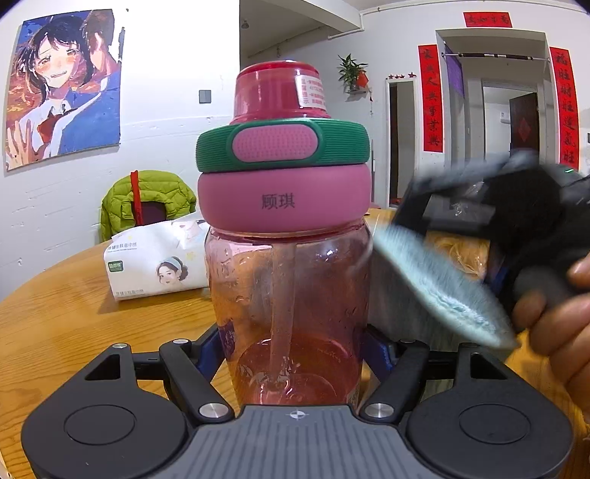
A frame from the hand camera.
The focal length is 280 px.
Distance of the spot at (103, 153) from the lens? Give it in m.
About 1.220 meters from the camera.

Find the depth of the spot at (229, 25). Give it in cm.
It's about 157.7 centimeters away.

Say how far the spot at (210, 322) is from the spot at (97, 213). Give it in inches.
About 55.2 inches, straight-line.

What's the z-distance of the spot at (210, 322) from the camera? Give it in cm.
Looks like 27.3 centimeters.

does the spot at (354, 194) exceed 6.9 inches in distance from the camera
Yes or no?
no

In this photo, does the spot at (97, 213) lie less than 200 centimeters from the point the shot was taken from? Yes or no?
yes

